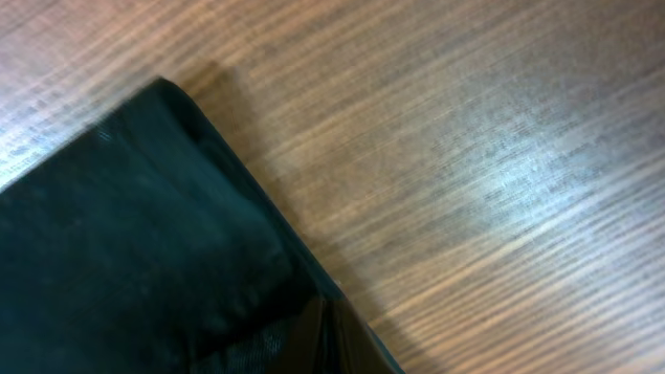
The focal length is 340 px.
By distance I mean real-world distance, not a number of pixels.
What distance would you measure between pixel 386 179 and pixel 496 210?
50 millimetres

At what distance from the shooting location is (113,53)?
109 millimetres

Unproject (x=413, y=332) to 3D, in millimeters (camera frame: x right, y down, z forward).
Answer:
(38, 69, 160)

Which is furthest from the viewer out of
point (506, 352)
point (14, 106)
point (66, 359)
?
point (506, 352)

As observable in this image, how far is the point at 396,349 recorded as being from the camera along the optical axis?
0.534 feet

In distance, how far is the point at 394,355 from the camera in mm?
164

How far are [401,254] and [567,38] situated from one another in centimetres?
10.2

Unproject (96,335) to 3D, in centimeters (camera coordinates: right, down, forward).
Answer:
(-10.1, 6.4, 14.3)

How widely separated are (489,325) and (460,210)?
0.07 m

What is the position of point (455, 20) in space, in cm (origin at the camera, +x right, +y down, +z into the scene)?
(4.2, -5.7, 11.6)

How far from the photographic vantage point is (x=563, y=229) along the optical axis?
0.15 m

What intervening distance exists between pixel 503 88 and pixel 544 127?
2.4cm

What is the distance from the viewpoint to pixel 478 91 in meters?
0.12

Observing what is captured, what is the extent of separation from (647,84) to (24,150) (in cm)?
23.0

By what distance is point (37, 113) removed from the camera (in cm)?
11.3

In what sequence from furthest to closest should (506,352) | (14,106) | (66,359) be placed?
(506,352)
(66,359)
(14,106)

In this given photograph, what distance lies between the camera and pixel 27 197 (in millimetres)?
121

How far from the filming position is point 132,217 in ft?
0.42

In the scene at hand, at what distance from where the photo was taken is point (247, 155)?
0.12 m

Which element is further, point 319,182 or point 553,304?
point 553,304

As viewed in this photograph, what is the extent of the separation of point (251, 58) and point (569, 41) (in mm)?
113

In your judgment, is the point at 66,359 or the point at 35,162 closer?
the point at 35,162
